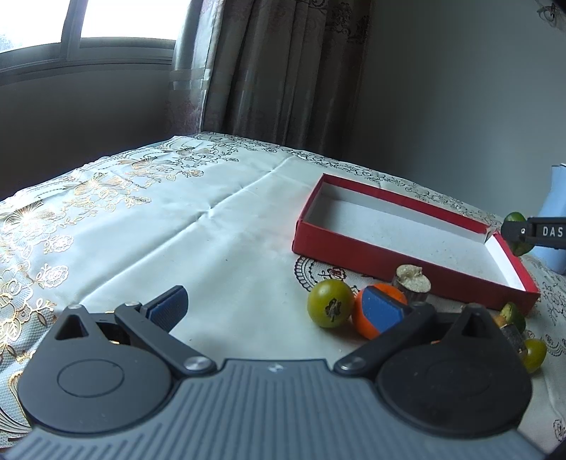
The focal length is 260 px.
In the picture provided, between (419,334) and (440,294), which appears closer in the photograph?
(419,334)

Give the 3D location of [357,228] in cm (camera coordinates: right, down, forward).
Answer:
(10.1, 0.6, 31.8)

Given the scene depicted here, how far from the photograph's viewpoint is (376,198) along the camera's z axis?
0.38 meters

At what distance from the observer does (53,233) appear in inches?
7.80

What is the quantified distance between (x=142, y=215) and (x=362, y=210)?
0.963 feet

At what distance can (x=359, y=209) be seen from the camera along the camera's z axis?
14.77 inches

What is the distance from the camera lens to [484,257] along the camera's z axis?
307 millimetres

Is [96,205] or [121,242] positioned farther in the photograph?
[96,205]

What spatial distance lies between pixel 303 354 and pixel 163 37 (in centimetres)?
95.2

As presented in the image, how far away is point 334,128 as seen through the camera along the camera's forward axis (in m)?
1.24

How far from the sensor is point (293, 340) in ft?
0.53

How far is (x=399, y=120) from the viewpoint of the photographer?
1080 mm

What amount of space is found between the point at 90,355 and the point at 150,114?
0.86 meters

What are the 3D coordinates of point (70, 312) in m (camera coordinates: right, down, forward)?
(-0.080, 0.035, 0.075)

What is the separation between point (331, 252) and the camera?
23.6 centimetres

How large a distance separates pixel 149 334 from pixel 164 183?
309 mm

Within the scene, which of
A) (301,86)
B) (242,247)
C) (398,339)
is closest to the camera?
(398,339)
